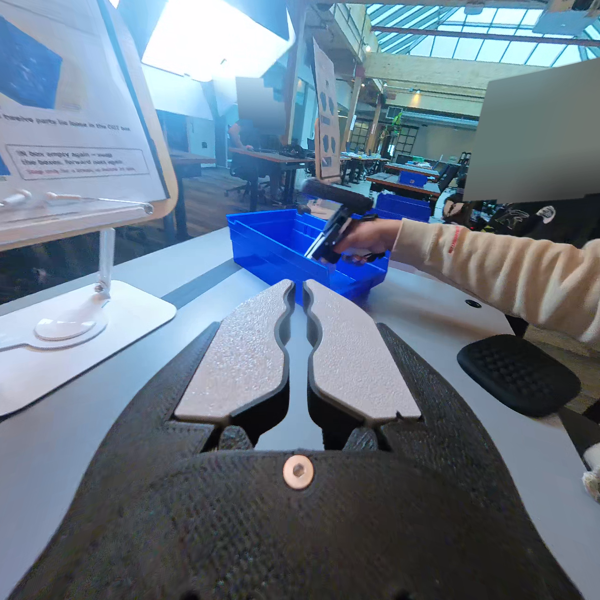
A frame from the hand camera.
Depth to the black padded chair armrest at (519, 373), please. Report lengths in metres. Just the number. 0.377
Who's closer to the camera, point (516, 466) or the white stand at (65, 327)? point (516, 466)
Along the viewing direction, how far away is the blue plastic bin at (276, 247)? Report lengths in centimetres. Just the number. 45.1
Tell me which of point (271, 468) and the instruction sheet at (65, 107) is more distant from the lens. instruction sheet at (65, 107)
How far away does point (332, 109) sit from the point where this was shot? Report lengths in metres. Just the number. 1.105
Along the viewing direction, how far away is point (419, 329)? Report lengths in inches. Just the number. 18.3
